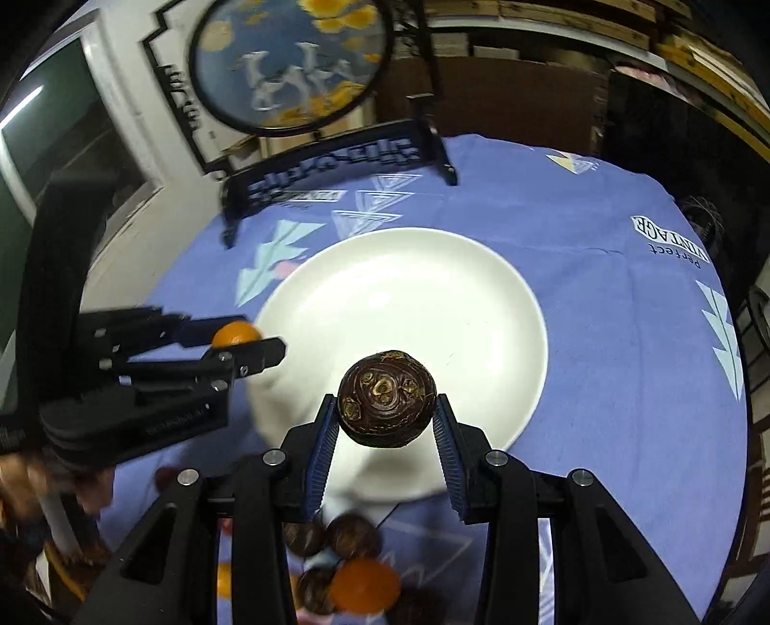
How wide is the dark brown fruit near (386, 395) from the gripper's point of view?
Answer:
I'd estimate 3.8 cm.
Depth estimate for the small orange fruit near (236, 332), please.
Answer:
About 16.3 cm.
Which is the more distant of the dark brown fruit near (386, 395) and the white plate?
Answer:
The white plate is farther.
